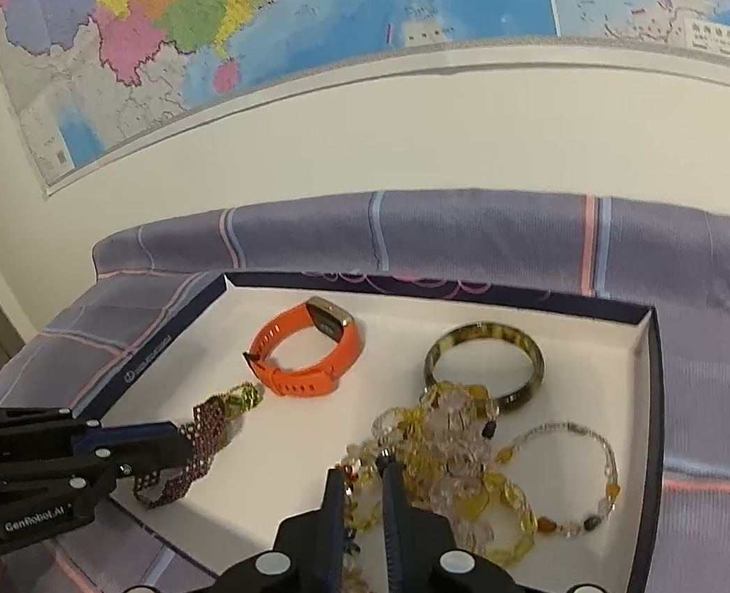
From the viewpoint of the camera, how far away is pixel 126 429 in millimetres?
185

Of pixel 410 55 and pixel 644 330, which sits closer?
pixel 644 330

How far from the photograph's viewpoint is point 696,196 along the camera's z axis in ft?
0.748

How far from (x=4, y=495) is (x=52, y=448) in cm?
6.6

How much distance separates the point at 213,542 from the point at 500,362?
168 mm

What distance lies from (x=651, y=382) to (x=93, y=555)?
0.291 metres

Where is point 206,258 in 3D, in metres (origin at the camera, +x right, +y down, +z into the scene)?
(-0.172, -0.046, 0.449)

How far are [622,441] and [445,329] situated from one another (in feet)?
0.384

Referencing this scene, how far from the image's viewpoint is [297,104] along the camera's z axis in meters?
0.336

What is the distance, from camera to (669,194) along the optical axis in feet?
0.786

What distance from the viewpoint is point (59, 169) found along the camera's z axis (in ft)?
1.782

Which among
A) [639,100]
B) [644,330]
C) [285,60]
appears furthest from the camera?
[285,60]

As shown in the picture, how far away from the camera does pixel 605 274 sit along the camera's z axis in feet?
0.886

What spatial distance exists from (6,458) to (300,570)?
0.188 m

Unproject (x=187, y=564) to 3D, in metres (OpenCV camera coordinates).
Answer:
(-0.082, 0.118, 0.155)

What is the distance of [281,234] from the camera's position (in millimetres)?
390

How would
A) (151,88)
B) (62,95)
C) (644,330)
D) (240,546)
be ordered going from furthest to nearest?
(62,95), (151,88), (644,330), (240,546)

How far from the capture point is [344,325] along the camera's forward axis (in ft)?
0.780

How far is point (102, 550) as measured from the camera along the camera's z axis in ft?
0.548

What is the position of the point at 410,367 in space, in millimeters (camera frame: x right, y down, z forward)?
(24, 38, 228)

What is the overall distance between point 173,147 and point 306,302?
0.947 feet

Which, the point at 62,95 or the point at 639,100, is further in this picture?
the point at 62,95

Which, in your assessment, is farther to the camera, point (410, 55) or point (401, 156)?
point (401, 156)
